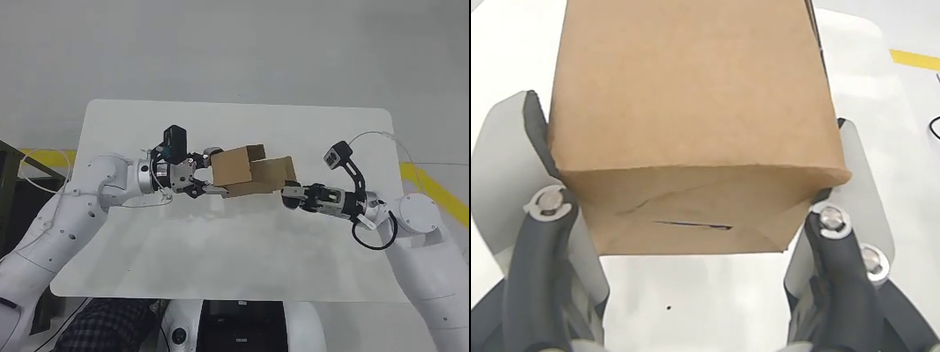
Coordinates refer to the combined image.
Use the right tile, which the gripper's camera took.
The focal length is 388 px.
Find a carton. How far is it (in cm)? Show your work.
Location: (692, 77)
Edge pixels: (550, 111), (834, 111)
Span in the image = 834 - 550 = 284 px
Real span ≈ 7.8 cm
Depth = focal length · real span / span in the image = 388 · 7.8 / 284 = 10.7 cm
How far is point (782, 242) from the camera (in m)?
0.137
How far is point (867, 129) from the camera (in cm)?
46.5
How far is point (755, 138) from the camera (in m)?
0.101
